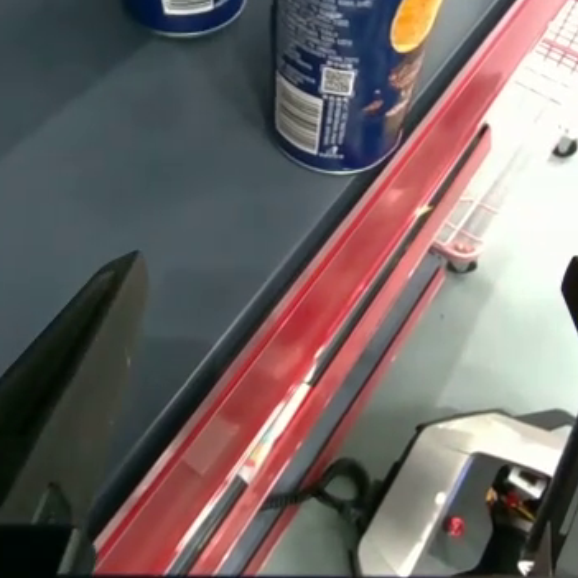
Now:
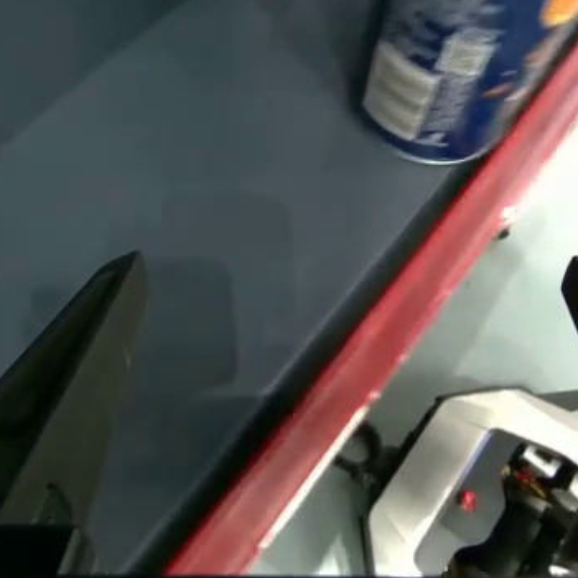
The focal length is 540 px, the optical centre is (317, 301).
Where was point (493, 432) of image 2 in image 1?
[475, 456]
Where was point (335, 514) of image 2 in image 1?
[326, 553]
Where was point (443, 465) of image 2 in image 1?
[428, 492]
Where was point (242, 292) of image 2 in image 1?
[176, 286]
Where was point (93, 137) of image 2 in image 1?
[47, 170]
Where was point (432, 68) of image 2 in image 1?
[317, 91]
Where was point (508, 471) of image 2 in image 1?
[494, 496]
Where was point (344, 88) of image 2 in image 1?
[262, 117]
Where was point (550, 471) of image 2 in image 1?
[536, 493]
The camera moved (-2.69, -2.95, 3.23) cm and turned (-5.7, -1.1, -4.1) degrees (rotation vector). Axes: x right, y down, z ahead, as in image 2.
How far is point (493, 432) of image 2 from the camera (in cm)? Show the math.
Match in image 1: (475, 456)
Lens distortion: small
Without the rotation = (475, 456) rotated by (5.7, 1.1, 4.1) degrees = (473, 411)
Shift in y = 411 - 432 = -21 px
Pixels from centre = 411 - 301 = 110 px
Depth = (focal length * move down - pixels from centre * move ahead) / shift = (540 * (-2.95) - 110 * 3.23) / (-21) = (-1593 - 355.3) / (-21) = -1948.3 / (-21) = 92.8 cm
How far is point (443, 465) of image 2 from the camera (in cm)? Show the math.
Match in image 1: (428, 492)
Lens distortion: small
Without the rotation = (428, 492) rotated by (5.7, 1.1, 4.1) degrees = (424, 442)
Shift in y = 442 - 465 = -23 px
Pixels from centre = 442 - 301 = 141 px
Depth = (focal length * move down - pixels from centre * move ahead) / shift = (540 * (-2.95) - 141 * 3.23) / (-23) = (-1593 - 455.43) / (-23) = -2048.43 / (-23) = 89.1 cm
